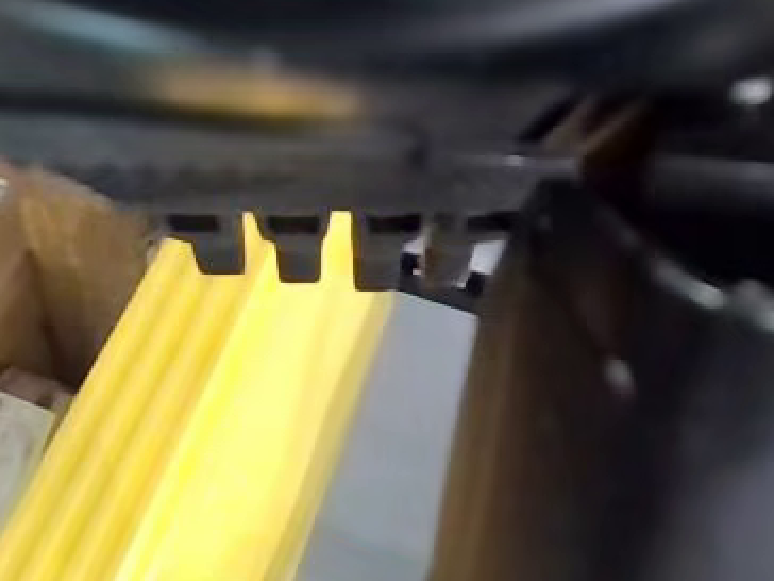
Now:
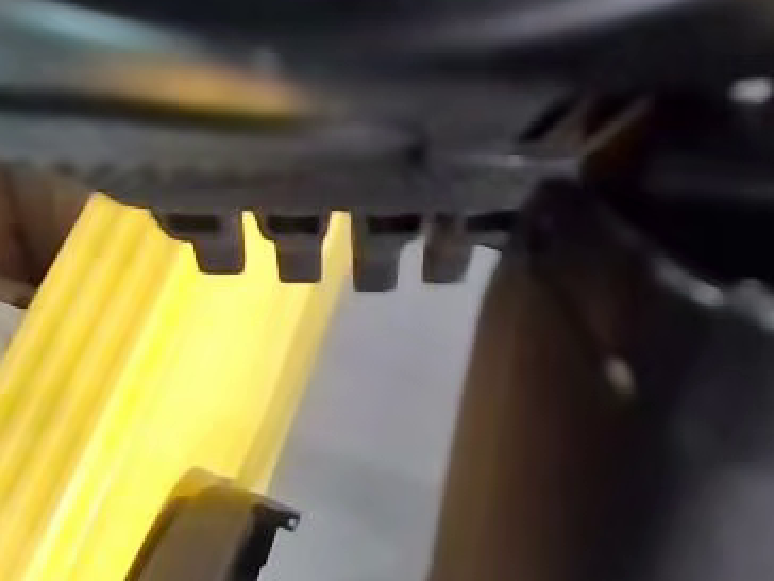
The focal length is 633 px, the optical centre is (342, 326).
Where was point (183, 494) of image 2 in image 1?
out of view
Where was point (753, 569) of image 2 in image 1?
on the gripper
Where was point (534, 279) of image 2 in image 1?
on the gripper
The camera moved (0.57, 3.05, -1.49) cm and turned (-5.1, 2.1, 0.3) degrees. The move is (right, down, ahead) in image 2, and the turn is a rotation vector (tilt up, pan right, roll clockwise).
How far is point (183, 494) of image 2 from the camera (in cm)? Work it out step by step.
In image 1: out of view, so can't triangulate
Depth by eye ≈ 32.9 cm
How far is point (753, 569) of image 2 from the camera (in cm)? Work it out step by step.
In image 1: it moves with the camera, so can't triangulate
Depth by eye ≈ 4.1 cm
